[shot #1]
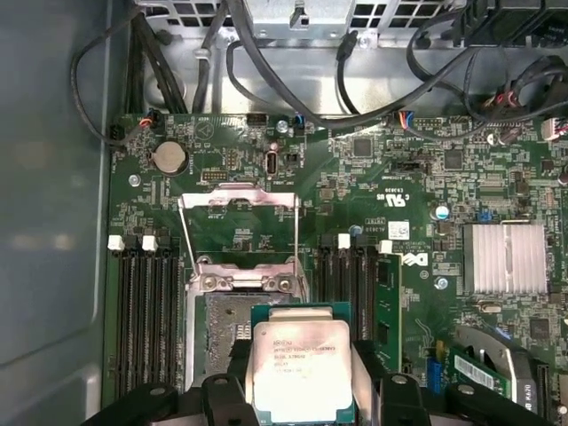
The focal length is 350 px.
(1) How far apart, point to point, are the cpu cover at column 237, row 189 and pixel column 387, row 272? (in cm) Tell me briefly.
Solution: Roughly 10.3cm.
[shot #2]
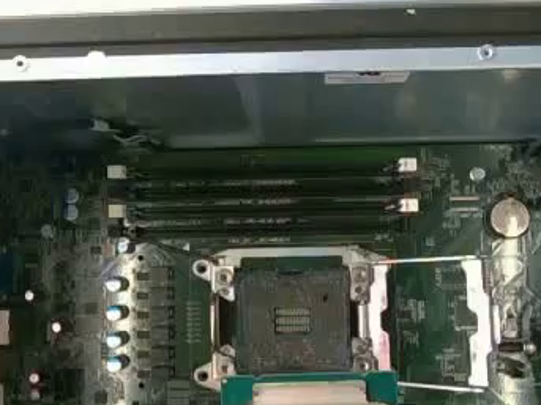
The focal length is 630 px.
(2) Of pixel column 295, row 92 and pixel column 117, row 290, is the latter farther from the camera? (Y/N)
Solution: Y
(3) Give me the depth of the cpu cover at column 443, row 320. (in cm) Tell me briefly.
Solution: About 32.2cm.
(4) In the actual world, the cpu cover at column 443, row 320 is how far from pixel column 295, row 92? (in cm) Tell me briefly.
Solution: The distance is about 15.4cm.
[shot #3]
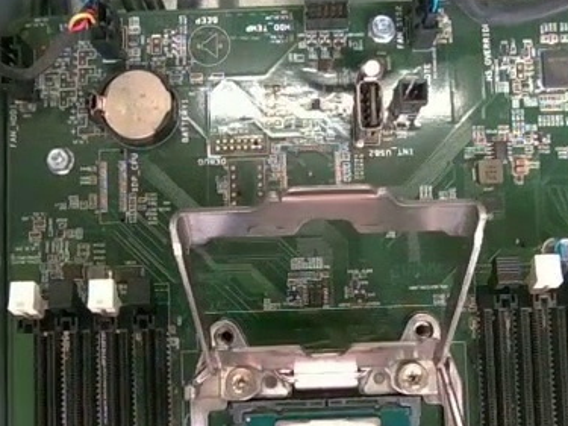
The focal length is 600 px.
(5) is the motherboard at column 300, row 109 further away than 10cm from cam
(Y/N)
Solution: Y
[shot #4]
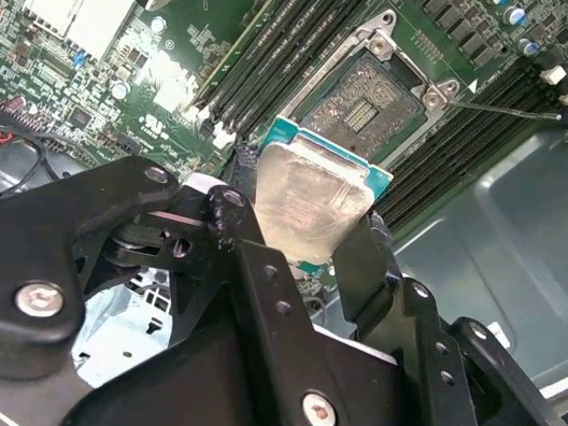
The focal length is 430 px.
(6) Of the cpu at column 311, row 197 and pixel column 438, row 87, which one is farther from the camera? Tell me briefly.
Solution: pixel column 438, row 87
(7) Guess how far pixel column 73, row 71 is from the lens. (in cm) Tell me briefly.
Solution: Estimated at 24.8cm.
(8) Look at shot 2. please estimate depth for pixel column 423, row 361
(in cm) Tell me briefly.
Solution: Approximately 32.0cm.
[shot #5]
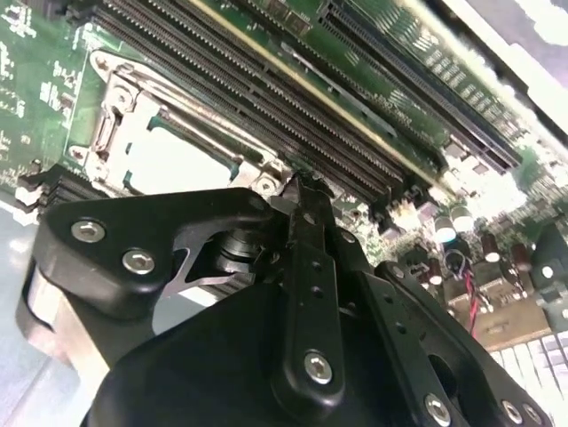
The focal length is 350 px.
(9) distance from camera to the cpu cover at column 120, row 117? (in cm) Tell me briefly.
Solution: The depth is 15.0cm.
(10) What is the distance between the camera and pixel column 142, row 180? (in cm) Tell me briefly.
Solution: Approximately 16.8cm.
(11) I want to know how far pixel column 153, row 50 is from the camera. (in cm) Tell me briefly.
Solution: The camera is 12.9cm from pixel column 153, row 50.
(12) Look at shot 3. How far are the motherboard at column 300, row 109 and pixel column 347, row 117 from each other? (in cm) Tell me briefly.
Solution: The distance is about 1.4cm.
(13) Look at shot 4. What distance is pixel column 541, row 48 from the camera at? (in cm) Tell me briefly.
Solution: Estimated at 24.0cm.
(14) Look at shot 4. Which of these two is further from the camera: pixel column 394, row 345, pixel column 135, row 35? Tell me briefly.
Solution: It would be pixel column 135, row 35.
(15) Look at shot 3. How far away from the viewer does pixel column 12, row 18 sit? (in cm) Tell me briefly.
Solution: I'd estimate 18.7cm.
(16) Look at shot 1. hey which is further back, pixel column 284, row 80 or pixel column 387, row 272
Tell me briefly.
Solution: Pixel column 284, row 80 is deeper.
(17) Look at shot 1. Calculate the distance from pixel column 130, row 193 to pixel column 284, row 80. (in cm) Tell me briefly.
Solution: roughly 12.9cm
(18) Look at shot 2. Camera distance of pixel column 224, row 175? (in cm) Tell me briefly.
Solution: Roughly 33.2cm.
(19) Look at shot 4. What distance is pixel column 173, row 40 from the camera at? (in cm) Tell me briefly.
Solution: Around 23.9cm.
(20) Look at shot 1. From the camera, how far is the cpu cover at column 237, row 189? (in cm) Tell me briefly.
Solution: That's 22.2cm.
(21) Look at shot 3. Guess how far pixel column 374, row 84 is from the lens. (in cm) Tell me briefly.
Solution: Maybe 16.4cm.
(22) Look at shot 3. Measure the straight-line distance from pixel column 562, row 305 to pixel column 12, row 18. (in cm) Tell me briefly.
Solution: Looks like 18.0cm.
